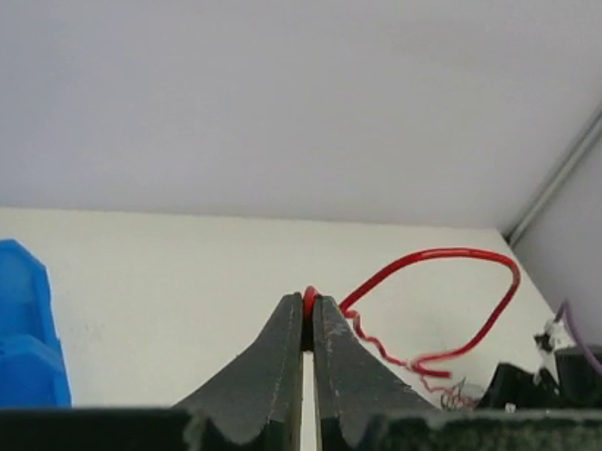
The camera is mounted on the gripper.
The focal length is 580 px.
Q: In terms of depth, which comes first from the camera: the surface at 221,259 or the surface at 141,51? Answer in a sentence.
A: Comparing the surface at 221,259 and the surface at 141,51, the smaller distance from the camera belongs to the surface at 141,51.
Q: The surface at 418,94 vs the surface at 112,379: is the first one nearer the camera? Yes or no?
A: No
Q: What's the camera's distance to the surface at 176,180, in inches? Answer in a sentence.
A: The surface at 176,180 appears at a camera distance of 35.9 inches.
